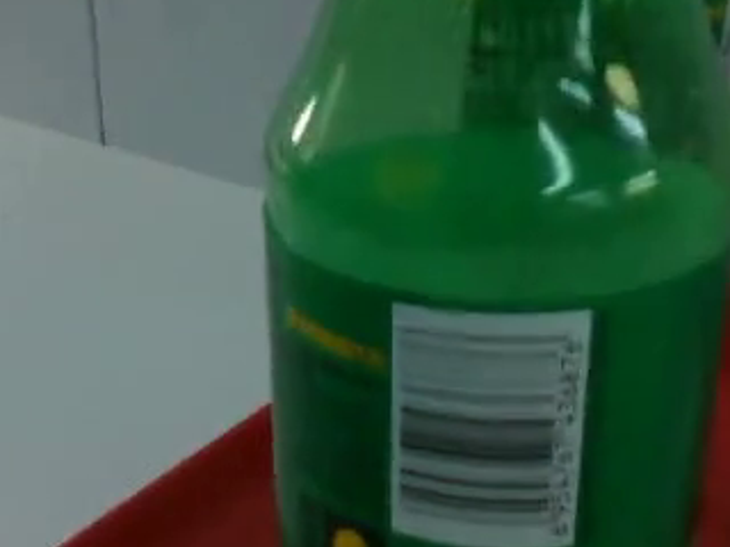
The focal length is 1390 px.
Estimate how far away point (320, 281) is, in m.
0.174
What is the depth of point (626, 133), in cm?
16.2
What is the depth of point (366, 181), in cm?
16.8
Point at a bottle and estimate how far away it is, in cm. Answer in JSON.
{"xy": [509, 149], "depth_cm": 16.2}
